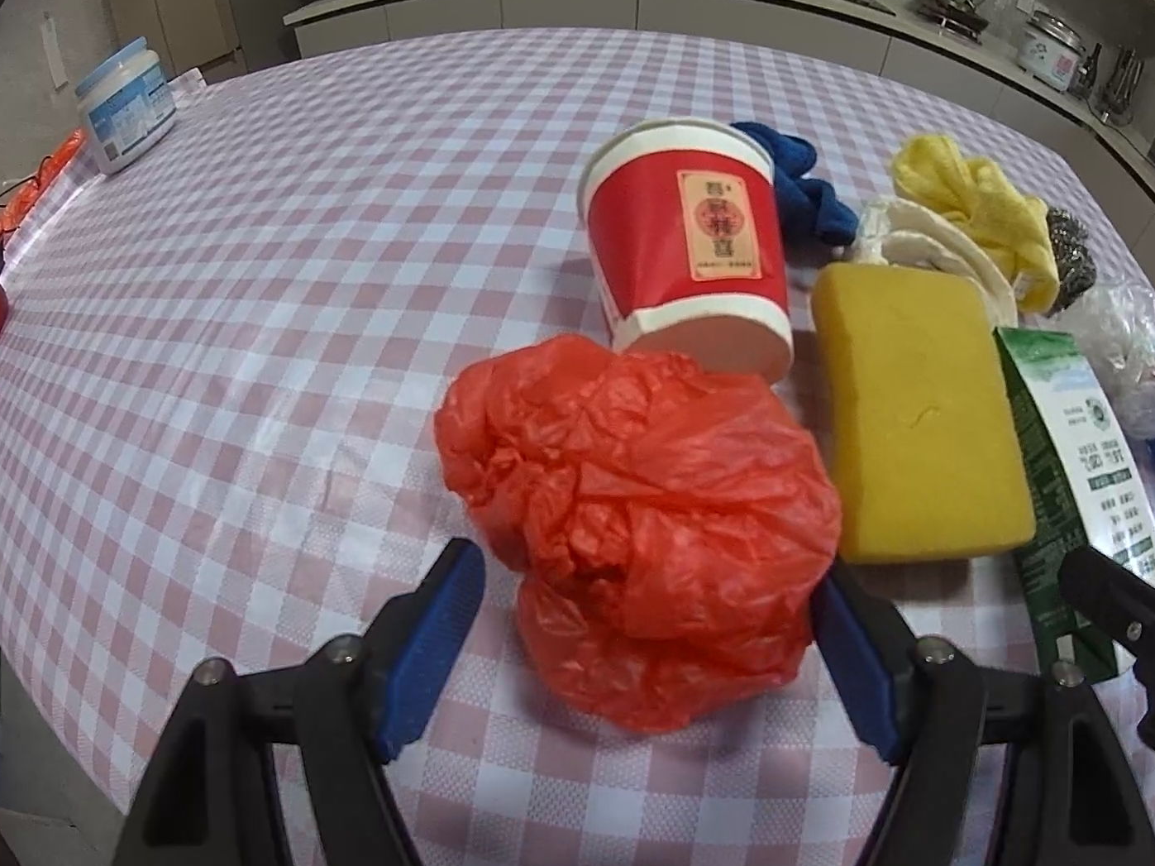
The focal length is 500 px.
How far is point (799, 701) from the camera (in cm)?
11.6
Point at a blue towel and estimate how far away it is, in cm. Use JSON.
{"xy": [813, 211], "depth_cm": 19.5}
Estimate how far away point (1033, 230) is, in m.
0.172
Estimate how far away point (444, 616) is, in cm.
9.0
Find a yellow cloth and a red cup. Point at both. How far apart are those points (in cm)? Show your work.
Yellow cloth: pixel (969, 193), depth ≈ 18.3 cm
Red cup: pixel (675, 200), depth ≈ 14.0 cm
Difference across the image ≈ 15.4 cm
Depth difference = 18.3 − 14.0 = 4.3 cm
Straight-line distance = √(difference across the image² + depth difference²) = √(15.4² + 4.3²) = 16.0 cm
